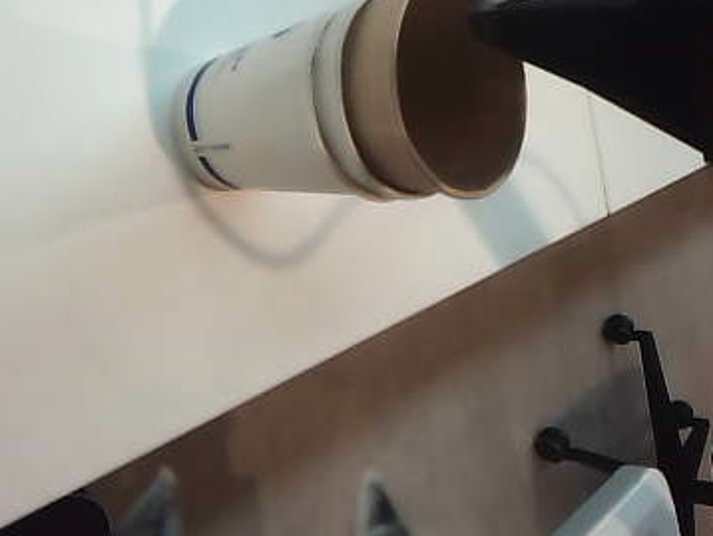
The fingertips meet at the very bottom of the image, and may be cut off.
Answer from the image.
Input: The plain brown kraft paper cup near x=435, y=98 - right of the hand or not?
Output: Yes
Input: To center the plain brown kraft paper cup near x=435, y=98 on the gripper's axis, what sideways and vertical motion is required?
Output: 3.5 centimetres to the right, 6.0 centimetres down
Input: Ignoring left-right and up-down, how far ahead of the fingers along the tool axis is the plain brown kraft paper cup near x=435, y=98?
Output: About 23.1 centimetres
